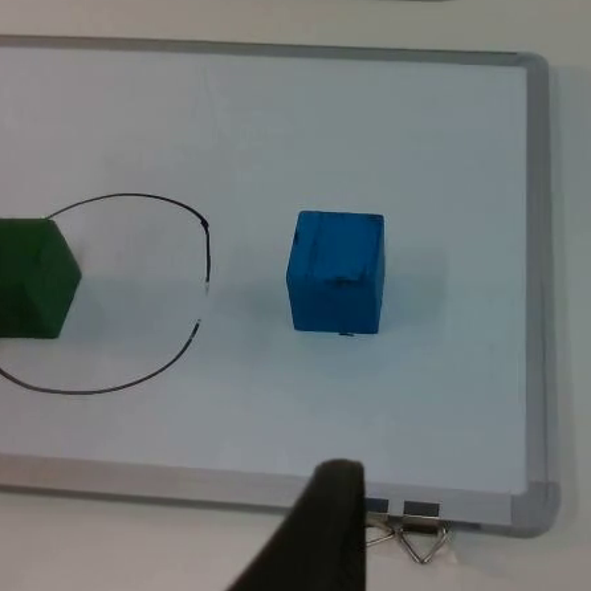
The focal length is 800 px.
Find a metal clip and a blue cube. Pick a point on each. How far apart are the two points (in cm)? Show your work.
Metal clip: at (420, 533), depth ≈ 39.0 cm
Blue cube: at (337, 273), depth ≈ 42.3 cm
Gap in the image plane ≈ 13.4 cm
Depth gap = 42.3 - 39.0 = 3.3 cm
Distance = √(gap in the image plane² + depth gap²) = √(13.4² + 3.3²) = 13.8 cm
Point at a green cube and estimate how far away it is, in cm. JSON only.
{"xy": [23, 278], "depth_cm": 42.8}
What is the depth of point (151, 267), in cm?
49.9
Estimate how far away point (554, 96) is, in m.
0.601
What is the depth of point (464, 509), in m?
0.391
